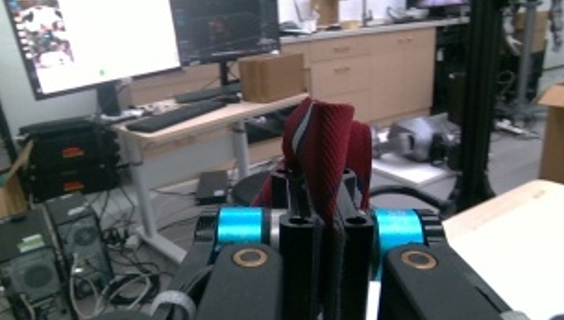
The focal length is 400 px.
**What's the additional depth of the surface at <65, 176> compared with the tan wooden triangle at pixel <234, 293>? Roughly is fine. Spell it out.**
no tan wooden triangle in view

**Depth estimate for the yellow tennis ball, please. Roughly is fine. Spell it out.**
not found

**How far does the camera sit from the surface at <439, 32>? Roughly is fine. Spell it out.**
three hundred fifty-five centimetres

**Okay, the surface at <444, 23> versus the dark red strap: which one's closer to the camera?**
the dark red strap

